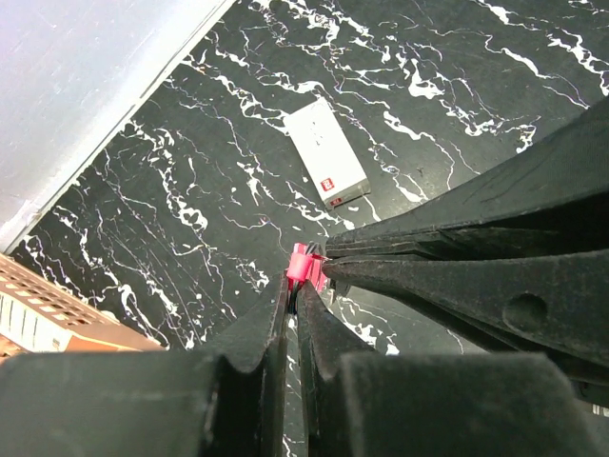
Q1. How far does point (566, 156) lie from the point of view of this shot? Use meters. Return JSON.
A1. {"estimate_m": 0.076}

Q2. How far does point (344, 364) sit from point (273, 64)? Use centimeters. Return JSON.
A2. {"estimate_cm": 50.3}

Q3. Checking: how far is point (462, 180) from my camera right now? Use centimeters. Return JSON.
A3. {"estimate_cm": 40.5}

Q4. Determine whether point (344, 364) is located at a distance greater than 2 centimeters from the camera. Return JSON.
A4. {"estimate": true}

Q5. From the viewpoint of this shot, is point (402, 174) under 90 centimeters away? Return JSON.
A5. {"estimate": true}

